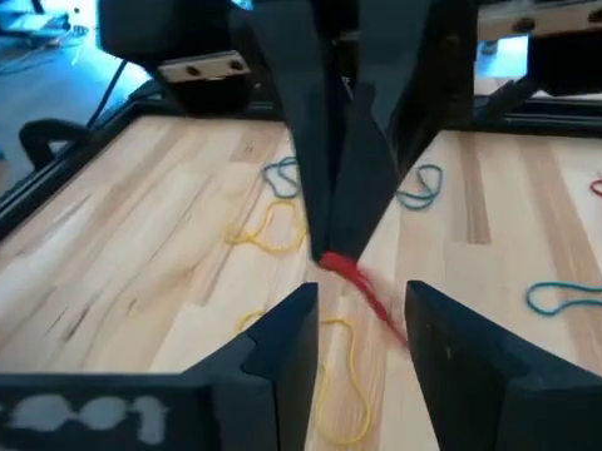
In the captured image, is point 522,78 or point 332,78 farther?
point 522,78

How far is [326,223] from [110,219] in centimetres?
40.3

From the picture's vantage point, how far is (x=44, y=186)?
497 mm

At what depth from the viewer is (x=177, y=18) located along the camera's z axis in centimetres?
14.5

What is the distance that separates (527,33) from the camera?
122 mm

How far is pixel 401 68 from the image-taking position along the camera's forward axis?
0.365 ft

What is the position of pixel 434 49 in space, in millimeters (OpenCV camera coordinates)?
(39, -51, 116)

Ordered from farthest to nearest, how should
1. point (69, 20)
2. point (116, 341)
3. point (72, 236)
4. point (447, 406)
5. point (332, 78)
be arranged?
point (69, 20)
point (72, 236)
point (116, 341)
point (332, 78)
point (447, 406)

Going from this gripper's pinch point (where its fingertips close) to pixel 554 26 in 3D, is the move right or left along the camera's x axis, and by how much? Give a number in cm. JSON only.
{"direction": "right", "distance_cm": 6.0}

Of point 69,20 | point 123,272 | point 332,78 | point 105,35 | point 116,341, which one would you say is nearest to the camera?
point 332,78

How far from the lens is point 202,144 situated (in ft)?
1.840

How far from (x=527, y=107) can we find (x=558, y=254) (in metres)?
0.268

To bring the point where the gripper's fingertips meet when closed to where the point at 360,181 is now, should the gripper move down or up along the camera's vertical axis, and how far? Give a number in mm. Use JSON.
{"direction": "up", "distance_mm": 32}

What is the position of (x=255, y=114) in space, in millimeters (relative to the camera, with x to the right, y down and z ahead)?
(-65, -161, 599)

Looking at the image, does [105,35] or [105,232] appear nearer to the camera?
[105,35]

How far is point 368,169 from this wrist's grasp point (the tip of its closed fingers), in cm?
3.5

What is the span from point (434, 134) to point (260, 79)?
2.53 inches

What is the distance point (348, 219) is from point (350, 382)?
8.40 inches

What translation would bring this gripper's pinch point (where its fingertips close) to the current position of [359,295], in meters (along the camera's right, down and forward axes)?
(0.033, 0.039, 0.237)

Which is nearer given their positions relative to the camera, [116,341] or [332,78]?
[332,78]

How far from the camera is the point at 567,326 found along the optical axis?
302 mm

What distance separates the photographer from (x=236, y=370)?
6.2cm

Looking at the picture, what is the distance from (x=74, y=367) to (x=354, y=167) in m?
0.307

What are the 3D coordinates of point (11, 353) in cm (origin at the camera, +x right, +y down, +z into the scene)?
(-22.8, 10.2, 33.4)

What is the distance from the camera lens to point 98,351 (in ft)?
1.077

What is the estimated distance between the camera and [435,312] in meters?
0.083

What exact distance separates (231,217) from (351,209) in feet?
1.122
